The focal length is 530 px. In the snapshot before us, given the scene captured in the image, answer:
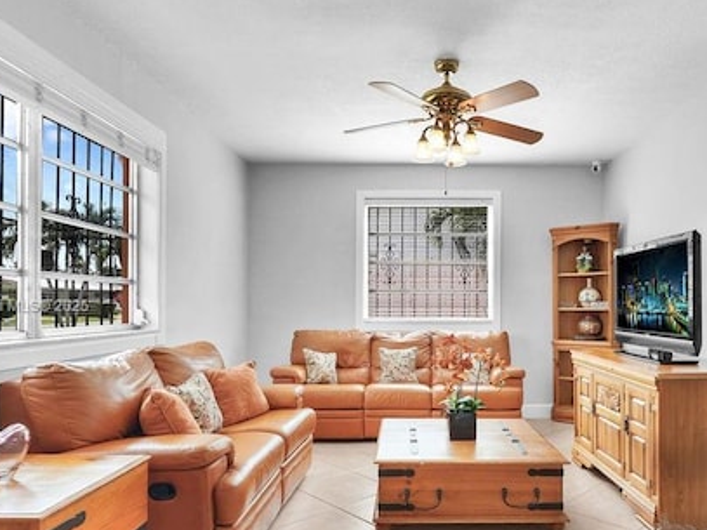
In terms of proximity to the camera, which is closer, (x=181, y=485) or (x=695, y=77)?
(x=181, y=485)

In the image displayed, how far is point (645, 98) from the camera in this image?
3.73 m

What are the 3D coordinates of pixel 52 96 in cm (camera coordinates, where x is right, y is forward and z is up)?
(-145, 289, 81)

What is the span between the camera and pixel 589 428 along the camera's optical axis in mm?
3507

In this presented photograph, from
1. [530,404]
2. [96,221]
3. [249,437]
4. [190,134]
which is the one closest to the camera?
[249,437]

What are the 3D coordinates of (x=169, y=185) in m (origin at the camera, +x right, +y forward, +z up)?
(-1.29, 4.06, 0.55)

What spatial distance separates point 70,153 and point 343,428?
287 cm

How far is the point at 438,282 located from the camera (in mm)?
5888

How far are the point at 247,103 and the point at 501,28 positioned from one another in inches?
81.3

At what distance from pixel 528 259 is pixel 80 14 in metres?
4.35

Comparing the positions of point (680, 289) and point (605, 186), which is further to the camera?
point (605, 186)

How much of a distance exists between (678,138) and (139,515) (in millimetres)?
4232

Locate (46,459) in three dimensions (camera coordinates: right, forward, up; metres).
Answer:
(-1.12, 2.06, -0.73)

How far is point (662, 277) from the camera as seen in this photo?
316 cm

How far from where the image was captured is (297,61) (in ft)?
11.4

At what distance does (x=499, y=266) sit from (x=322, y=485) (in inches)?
125

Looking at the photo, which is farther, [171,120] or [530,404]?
[530,404]

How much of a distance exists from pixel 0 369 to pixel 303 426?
5.36 ft

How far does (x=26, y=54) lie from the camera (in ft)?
8.76

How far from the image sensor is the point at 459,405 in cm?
308

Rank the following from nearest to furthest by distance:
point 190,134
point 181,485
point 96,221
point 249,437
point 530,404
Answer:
point 181,485 → point 249,437 → point 96,221 → point 190,134 → point 530,404

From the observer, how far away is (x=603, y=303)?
16.8 feet

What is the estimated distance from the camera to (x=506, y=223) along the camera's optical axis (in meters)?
5.64
